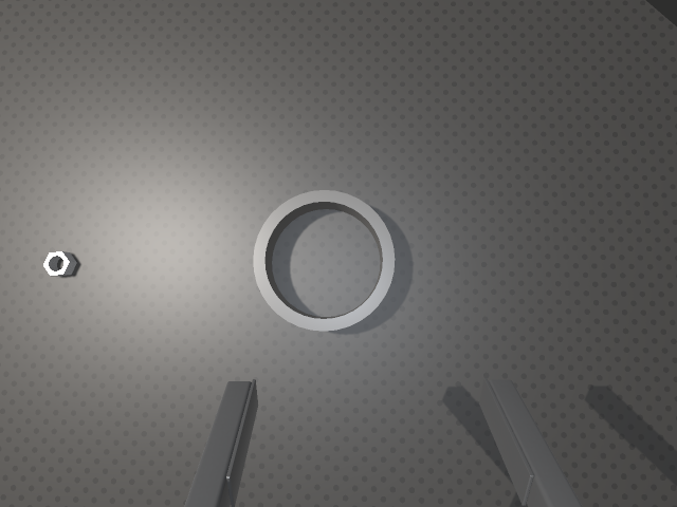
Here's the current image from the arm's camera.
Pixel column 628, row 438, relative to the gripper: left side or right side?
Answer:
Right
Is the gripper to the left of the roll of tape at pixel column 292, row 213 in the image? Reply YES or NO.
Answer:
NO
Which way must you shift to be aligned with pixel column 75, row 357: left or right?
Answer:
Left
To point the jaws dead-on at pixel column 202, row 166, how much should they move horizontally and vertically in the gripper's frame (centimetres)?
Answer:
10.8 centimeters to the left and 2.9 centimeters up
